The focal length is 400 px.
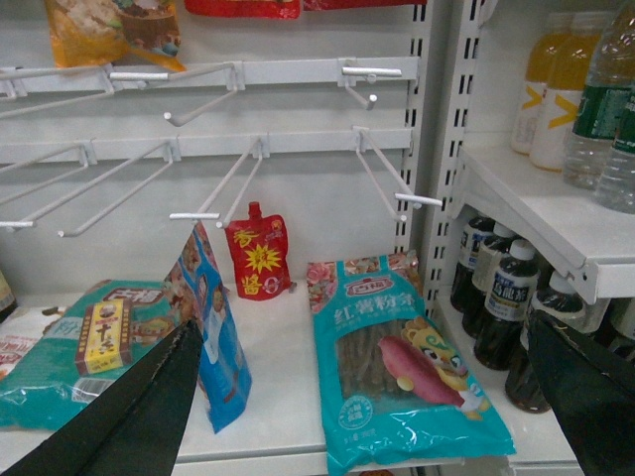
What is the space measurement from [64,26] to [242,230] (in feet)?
1.122

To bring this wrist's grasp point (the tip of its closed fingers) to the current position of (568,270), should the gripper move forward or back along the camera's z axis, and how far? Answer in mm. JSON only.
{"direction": "forward", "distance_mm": 266}

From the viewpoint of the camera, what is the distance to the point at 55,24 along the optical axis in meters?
0.491

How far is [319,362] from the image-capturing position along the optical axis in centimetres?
53.9

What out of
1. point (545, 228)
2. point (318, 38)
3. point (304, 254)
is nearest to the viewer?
point (545, 228)

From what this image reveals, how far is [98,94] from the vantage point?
0.548m

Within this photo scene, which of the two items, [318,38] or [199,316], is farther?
[318,38]

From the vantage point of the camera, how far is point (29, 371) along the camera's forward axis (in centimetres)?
47.6

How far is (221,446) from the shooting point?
453 millimetres

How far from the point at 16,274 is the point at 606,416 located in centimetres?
88.7

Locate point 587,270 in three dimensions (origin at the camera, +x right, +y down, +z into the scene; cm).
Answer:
(22.7, 2.0, 34.2)

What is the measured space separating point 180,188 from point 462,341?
1.759 ft

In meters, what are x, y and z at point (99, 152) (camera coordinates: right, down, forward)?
(-0.334, -0.142, 0.587)

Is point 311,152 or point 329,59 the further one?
point 311,152

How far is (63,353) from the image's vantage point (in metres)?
0.500

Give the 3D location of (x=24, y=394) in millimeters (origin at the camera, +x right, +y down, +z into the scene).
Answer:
(-345, 169, 455)

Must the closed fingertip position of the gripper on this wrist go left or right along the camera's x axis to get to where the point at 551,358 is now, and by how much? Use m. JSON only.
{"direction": "right", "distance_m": 0.044}

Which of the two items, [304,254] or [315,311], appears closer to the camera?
[315,311]

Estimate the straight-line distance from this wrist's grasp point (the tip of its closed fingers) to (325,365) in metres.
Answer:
0.458

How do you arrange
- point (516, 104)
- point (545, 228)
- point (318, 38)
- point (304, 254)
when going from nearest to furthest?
point (545, 228) < point (318, 38) < point (516, 104) < point (304, 254)

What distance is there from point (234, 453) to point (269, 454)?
0.039 m

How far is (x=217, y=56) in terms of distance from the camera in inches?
21.40

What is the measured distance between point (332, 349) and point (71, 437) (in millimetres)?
510

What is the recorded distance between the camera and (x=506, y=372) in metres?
0.612

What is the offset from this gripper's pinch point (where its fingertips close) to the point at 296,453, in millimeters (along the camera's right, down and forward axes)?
(-42, 212, 350)

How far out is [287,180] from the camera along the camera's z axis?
653 millimetres

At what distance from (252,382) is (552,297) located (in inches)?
15.56
